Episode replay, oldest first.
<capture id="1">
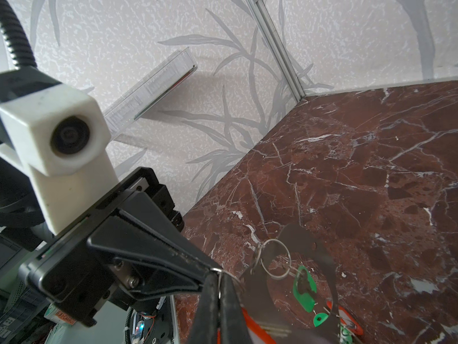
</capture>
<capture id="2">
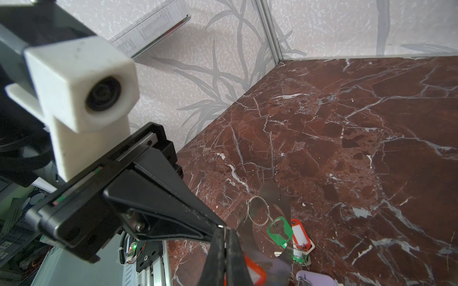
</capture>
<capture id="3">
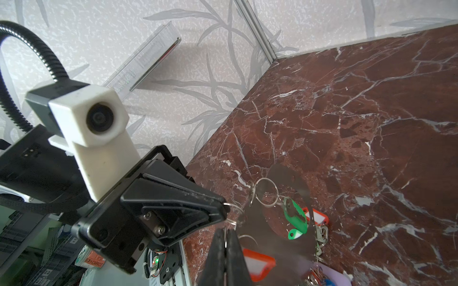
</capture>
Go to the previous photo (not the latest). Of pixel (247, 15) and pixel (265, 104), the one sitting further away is pixel (247, 15).
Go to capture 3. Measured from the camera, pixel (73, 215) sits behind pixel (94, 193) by 7 centimetres.
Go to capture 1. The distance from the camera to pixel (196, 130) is 72 centimetres.
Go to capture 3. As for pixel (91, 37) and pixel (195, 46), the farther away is pixel (195, 46).
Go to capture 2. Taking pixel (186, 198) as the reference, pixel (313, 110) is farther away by 31 centimetres.
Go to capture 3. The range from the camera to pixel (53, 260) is 172 centimetres.
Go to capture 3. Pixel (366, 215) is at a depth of 23 centimetres.
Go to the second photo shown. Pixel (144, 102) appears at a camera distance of 63 centimetres.
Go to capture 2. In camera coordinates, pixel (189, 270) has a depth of 32 centimetres.
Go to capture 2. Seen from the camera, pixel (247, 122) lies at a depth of 55 centimetres.
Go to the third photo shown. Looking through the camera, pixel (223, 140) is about 62 centimetres away.
